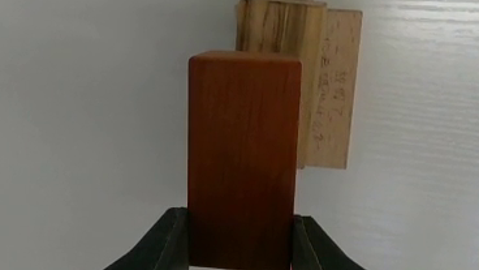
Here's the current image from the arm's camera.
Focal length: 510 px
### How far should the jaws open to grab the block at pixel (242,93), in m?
Maybe 0.029 m.

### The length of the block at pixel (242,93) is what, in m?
Probably 0.060 m.

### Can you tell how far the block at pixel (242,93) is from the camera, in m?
0.133 m, roughly.

